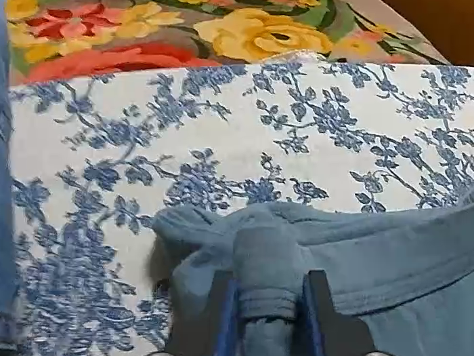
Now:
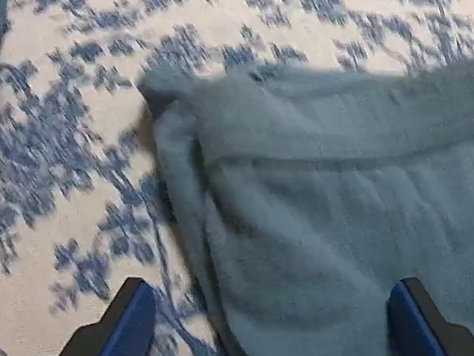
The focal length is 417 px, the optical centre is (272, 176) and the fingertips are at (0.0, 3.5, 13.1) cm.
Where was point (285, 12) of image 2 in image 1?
[301, 135]
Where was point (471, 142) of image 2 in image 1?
[472, 275]
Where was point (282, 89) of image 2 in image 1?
[306, 237]
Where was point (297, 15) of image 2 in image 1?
[313, 140]
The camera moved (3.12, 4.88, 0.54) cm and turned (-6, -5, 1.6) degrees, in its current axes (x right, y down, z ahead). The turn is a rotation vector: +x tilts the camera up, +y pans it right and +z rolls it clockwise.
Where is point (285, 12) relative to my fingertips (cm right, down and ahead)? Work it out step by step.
Same point in image 1: (301, 135)
Lens distortion: too large to triangulate
Depth by eye ≈ 24.5 cm
Right of the camera ≈ 0.8 cm
Down from the camera ≈ -10.2 cm
From the fingertips = (right, down, depth) - fingertips = (0.8, -10.2, 24.5) - (0.0, 3.5, 13.1) = (0.8, -13.7, 11.4) cm
Is that point where the fingertips would close? no
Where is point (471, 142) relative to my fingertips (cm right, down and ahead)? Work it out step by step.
Same point in image 1: (472, 275)
Lens distortion: too large to triangulate
Depth by eye ≈ 15.4 cm
Right of the camera ≈ 8.0 cm
Down from the camera ≈ -1.4 cm
From the fingertips = (right, down, depth) - fingertips = (8.0, -1.4, 15.4) - (0.0, 3.5, 13.1) = (8.0, -4.9, 2.3) cm
Is that point where the fingertips would close? no
